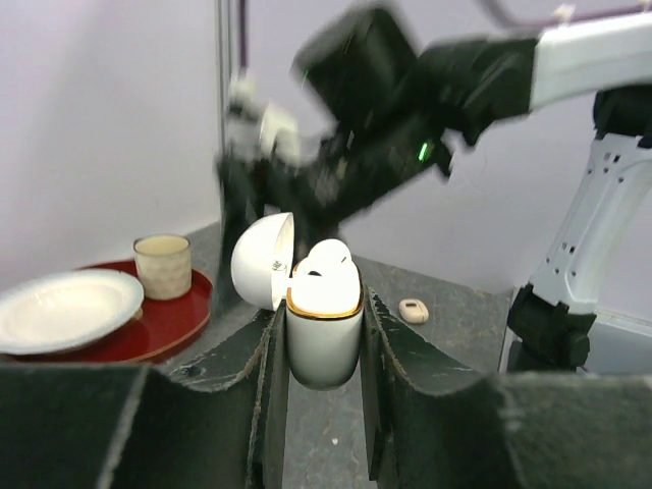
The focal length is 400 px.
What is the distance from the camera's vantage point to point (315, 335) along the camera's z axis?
4.14 inches

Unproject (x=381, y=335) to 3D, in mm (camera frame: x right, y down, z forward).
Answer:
(12, 22, 98)

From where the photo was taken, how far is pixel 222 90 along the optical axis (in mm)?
945

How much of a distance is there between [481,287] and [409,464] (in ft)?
2.71

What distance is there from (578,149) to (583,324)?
14.28 inches

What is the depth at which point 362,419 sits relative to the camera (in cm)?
47.7

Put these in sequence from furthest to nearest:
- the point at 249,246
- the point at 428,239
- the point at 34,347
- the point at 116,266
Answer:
the point at 428,239 → the point at 116,266 → the point at 34,347 → the point at 249,246

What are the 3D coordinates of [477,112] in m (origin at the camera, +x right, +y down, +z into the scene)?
(0.096, -0.088, 0.262)

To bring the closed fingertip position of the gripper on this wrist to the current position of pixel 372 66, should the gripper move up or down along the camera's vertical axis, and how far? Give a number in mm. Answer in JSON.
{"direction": "up", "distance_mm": 126}

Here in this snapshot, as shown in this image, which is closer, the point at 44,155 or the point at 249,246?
the point at 249,246

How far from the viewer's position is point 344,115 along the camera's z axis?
255mm

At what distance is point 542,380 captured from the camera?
0.03m

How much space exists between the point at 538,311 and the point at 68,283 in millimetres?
682

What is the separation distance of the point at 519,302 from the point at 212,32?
0.84 metres

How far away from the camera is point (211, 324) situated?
2.049ft

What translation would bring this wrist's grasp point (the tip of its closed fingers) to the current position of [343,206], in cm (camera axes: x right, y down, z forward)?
(1.0, -4.7, 13.8)

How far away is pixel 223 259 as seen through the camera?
0.29 m

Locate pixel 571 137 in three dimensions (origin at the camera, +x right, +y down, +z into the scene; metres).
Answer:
(0.410, -0.187, 0.676)

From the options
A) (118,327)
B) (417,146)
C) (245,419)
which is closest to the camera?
(245,419)

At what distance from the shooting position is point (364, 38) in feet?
0.76

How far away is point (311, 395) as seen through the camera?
0.51 m

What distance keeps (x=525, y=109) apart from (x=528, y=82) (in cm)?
1.9

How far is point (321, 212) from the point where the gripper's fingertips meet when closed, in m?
0.15

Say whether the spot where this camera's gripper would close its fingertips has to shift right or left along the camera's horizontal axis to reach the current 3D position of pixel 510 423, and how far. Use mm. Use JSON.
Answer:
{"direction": "right", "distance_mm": 16}

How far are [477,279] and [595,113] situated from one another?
0.46m

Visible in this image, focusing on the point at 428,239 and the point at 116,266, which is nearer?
the point at 116,266

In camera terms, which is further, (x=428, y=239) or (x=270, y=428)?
(x=428, y=239)
